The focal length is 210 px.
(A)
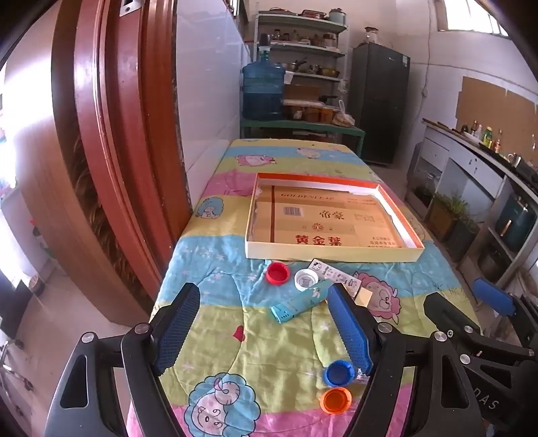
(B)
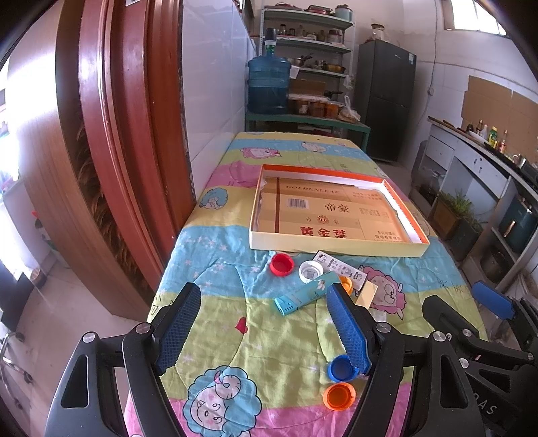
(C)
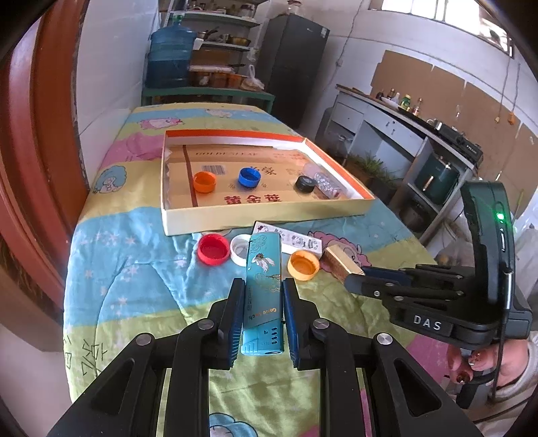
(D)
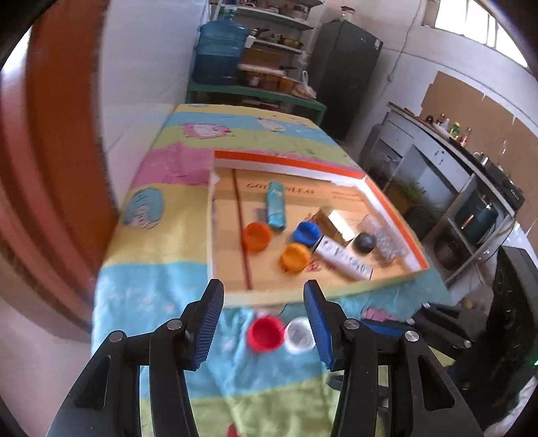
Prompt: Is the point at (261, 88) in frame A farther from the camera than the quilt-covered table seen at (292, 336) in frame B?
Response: Yes

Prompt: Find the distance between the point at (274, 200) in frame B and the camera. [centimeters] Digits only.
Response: 37.2

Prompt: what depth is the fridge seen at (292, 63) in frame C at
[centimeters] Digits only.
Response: 169.1

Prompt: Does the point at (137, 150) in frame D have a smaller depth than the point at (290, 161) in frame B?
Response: Yes

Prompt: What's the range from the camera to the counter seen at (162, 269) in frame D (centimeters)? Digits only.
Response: 18.0

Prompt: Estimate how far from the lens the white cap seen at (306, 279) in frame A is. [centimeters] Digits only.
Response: 26.0

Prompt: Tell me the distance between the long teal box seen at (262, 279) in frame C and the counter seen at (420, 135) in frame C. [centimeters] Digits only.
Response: 134.9

